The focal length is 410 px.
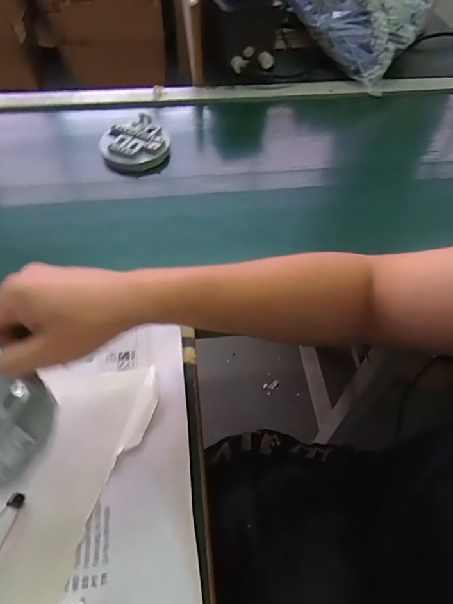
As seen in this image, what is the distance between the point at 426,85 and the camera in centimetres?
75.8

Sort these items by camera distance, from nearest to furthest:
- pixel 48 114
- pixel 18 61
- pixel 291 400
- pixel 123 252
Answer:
pixel 123 252 → pixel 48 114 → pixel 291 400 → pixel 18 61

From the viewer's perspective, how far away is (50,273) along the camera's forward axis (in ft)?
0.99

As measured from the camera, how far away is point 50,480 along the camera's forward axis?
0.36 metres

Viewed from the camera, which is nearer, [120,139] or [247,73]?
[120,139]

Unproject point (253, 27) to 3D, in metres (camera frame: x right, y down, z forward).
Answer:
(0.048, -0.489, 0.719)

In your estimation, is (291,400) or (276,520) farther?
(291,400)

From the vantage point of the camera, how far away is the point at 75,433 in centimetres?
38.1

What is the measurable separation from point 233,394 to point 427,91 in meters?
0.88

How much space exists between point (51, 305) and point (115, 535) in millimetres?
196

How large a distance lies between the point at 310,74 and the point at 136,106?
13.05 inches

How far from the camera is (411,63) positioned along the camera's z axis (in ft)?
2.67

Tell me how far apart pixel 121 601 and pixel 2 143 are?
0.73 meters

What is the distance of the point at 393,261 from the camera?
36.3 cm

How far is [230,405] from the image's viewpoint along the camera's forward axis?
3.931ft

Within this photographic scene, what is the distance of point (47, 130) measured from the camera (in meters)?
0.72

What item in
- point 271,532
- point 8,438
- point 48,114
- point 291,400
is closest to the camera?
point 8,438

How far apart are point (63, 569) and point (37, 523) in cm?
4.2

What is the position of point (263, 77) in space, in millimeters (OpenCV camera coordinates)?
(66, -402, 725)

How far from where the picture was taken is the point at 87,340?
29.6 centimetres

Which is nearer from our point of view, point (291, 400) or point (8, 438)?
point (8, 438)

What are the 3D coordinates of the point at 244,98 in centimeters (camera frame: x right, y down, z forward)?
(3.3, -36.4, 72.7)

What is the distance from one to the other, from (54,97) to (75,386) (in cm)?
53.8
